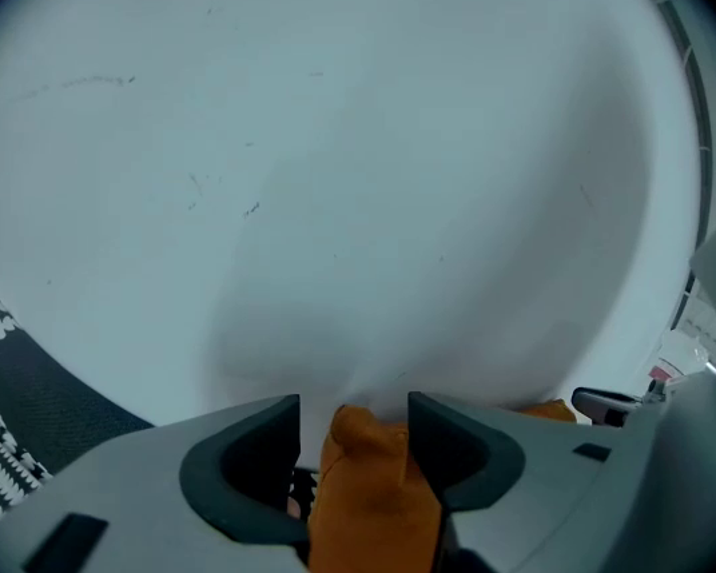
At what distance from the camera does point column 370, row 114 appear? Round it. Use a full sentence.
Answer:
The z-distance from the camera to point column 370, row 114 is 7 cm.
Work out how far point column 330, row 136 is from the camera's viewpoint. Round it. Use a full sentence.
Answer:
From where the picture was taken, point column 330, row 136 is about 7 cm away.
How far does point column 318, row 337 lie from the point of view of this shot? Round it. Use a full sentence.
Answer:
Point column 318, row 337 sits 11 cm from the camera.
